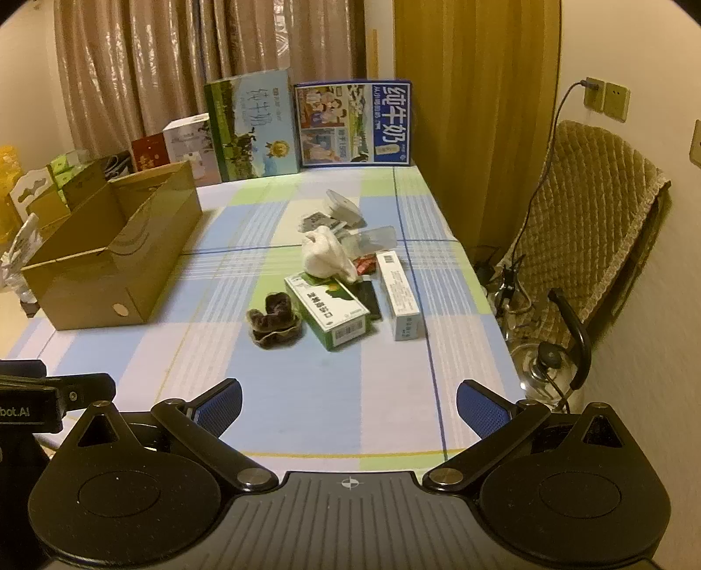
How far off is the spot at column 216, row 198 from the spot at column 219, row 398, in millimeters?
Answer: approx. 706 millimetres
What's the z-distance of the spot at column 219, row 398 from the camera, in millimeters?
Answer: approx. 104 millimetres
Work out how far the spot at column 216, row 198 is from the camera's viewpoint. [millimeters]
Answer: approx. 696 millimetres
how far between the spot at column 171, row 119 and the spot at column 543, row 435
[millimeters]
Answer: approx. 1983 millimetres
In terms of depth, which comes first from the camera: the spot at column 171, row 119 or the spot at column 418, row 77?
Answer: the spot at column 418, row 77
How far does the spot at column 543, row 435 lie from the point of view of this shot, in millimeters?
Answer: approx. 73 millimetres
